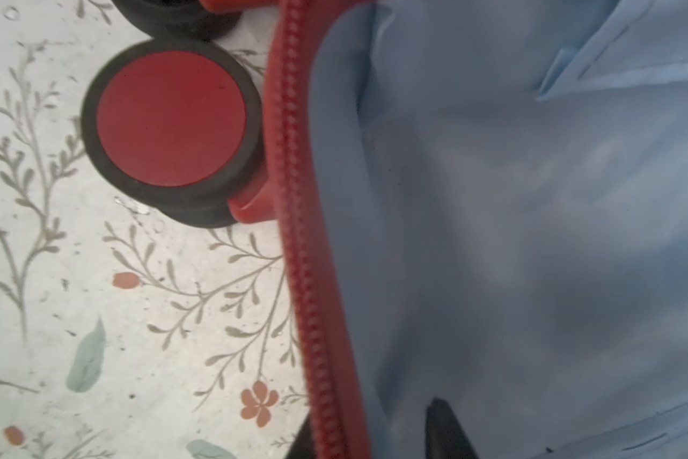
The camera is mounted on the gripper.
(1) Current distance from fingertips to the zipper track at pixel (330, 446)?
A. 0.6 cm
B. 4.0 cm
C. 1.2 cm
D. 2.2 cm
Solution: B
